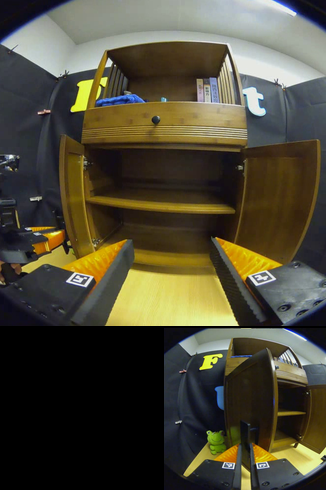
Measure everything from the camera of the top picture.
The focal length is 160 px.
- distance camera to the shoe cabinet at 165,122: 46.3 centimetres
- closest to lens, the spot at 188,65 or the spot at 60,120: the spot at 188,65
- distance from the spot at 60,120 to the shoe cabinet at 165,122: 85.2 centimetres
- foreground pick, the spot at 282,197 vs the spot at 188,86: the spot at 282,197
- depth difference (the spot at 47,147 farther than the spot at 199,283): 41.1 centimetres
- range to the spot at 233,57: 44.7 centimetres
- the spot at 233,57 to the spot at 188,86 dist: 40.1 centimetres
